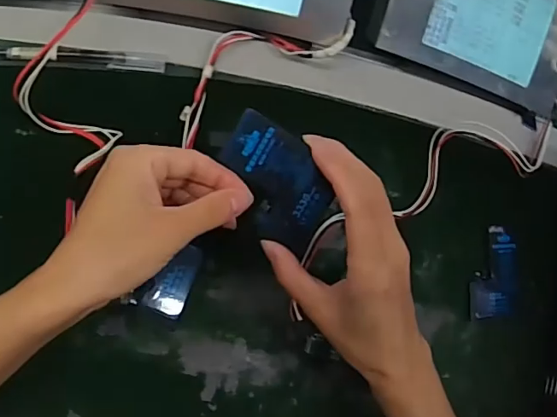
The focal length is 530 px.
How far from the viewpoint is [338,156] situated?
0.926 ft

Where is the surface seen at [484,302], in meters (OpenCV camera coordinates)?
(0.182, 0.075, 0.421)

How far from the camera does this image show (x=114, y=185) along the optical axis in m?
0.256

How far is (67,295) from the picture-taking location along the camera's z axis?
0.779 feet

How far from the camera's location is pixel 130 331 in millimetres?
346

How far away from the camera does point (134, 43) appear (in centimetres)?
40.2

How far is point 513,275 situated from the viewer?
0.431m

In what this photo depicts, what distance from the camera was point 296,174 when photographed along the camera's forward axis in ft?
1.011

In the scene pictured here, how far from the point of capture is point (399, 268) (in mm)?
289

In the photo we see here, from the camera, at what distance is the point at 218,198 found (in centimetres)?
28.0

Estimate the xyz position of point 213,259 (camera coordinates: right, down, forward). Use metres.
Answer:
(-0.046, 0.036, 0.369)

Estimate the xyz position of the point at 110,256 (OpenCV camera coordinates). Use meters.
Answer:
(-0.082, 0.024, 0.246)
